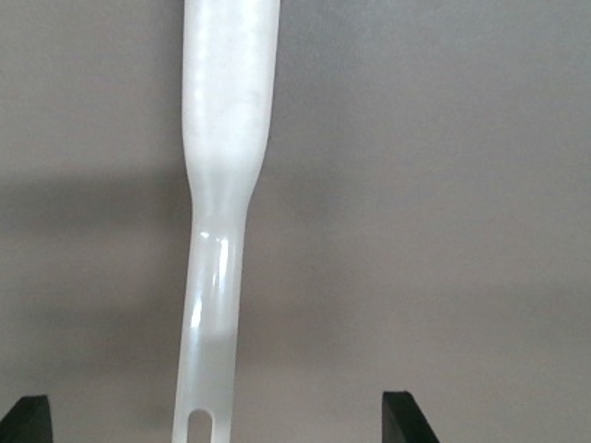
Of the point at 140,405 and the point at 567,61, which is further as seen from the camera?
the point at 140,405

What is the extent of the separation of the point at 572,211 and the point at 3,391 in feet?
1.053

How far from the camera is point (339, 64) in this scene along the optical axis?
0.269 m

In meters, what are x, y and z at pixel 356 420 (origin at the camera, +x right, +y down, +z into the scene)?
(0.034, 0.111, 0.322)

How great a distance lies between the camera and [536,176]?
0.290 meters

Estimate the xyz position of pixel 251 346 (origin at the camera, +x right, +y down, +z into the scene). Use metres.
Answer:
(-0.024, 0.067, 0.307)

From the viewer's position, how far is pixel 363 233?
0.293 metres

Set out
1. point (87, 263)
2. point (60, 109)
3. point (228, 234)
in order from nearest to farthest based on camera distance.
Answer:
point (228, 234)
point (60, 109)
point (87, 263)

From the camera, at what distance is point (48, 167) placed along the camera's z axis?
0.275 m

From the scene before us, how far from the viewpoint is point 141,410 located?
12.35 inches

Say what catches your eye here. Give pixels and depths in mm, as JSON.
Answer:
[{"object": "brush", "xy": [230, 67], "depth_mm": 219}]

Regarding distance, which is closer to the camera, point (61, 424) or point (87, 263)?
point (87, 263)

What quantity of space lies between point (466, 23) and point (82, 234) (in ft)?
0.712

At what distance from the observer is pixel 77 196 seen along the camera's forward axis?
0.917ft

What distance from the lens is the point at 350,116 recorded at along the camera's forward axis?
0.276 metres

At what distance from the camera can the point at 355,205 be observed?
28.9 centimetres

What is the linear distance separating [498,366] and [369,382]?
0.071m

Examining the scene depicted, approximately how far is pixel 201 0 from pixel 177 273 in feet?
0.461
